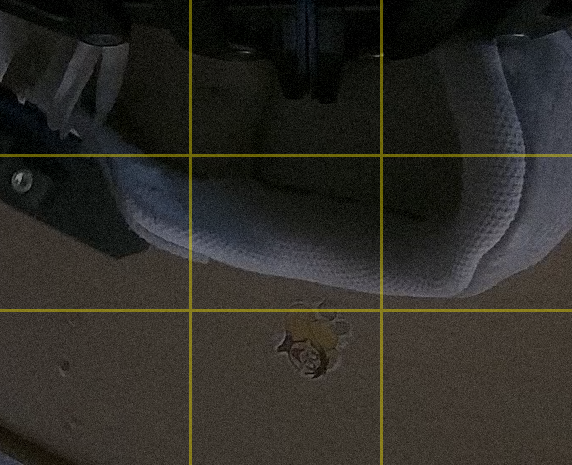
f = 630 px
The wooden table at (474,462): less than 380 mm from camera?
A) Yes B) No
A
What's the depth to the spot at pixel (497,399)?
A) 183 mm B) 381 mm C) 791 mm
A
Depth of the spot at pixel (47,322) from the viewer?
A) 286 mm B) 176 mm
A
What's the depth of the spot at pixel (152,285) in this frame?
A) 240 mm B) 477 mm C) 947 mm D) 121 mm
A
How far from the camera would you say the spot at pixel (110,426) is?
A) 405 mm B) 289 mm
B
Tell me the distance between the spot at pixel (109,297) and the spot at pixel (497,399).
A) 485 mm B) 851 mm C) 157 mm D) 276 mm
C
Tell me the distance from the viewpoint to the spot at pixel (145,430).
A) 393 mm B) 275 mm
B
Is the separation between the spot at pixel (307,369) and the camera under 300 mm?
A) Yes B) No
A
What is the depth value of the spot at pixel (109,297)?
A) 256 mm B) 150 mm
A
